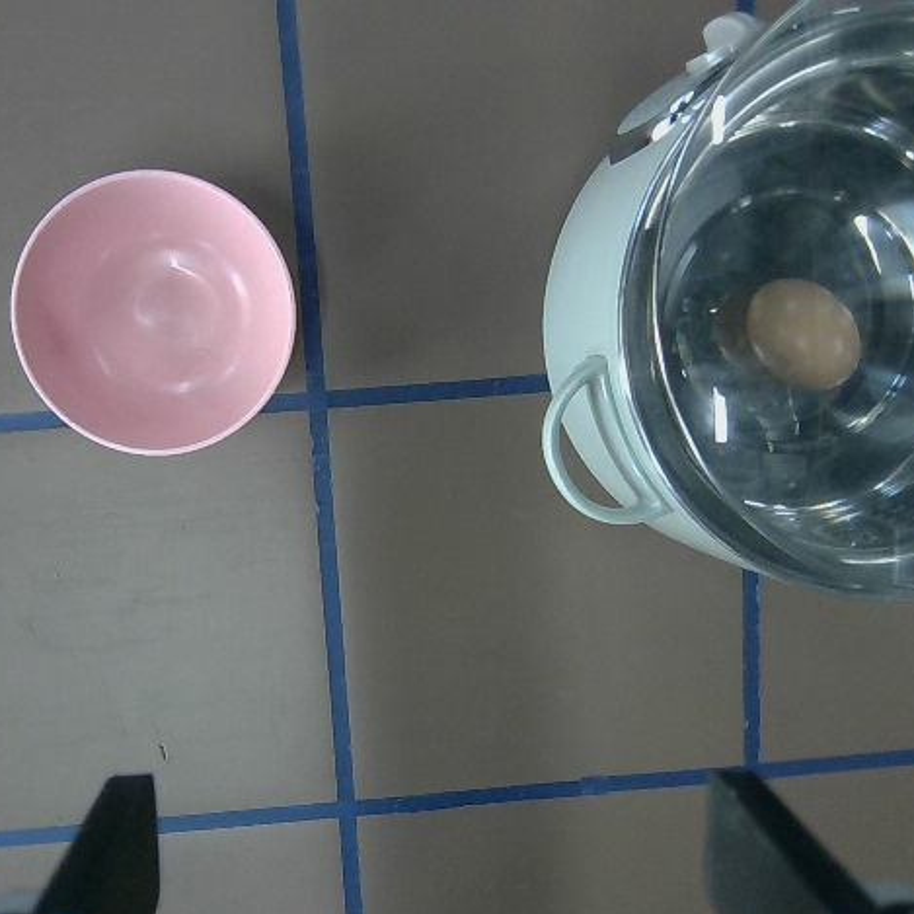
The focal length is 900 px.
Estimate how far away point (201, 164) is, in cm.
47.2
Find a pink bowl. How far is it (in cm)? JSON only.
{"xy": [152, 297], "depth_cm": 47.0}
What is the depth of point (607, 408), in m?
0.385
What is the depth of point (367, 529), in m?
0.502
